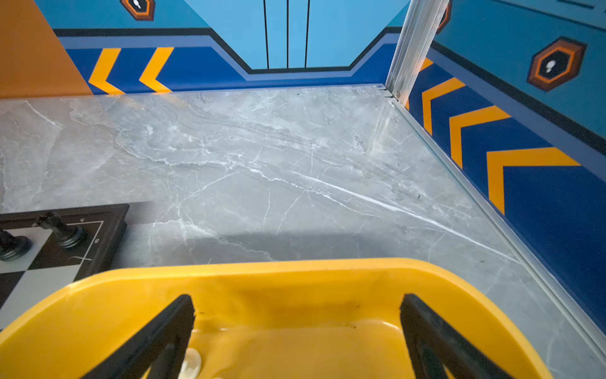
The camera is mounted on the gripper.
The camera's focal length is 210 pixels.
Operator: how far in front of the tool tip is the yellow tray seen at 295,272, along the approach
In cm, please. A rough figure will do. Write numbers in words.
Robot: Two centimetres
